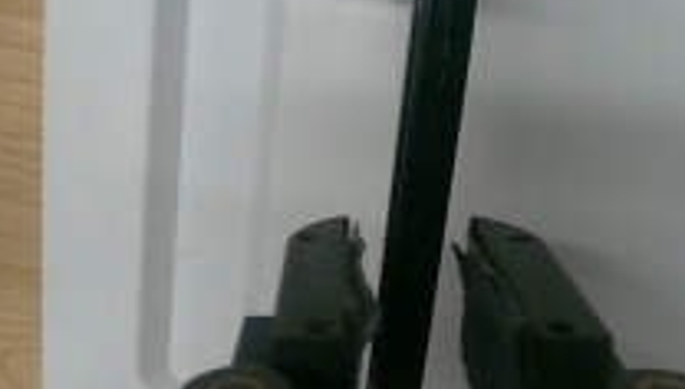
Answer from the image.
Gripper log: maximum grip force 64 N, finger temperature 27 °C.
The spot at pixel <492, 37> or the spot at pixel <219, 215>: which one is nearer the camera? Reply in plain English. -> That would be the spot at pixel <492, 37>.
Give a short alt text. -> A robot gripper's two dark fingers are open on either side of a long black bar against a white surface.
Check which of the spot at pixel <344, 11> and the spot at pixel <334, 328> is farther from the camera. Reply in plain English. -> The spot at pixel <344, 11> is the farther one.
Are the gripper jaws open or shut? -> Open
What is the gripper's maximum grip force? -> 64 N
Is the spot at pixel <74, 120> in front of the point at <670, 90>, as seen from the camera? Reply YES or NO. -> NO
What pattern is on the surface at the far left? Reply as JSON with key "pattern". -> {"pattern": "wood grain"}
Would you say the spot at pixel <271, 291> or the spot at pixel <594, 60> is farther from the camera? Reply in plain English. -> Farther: the spot at pixel <271, 291>
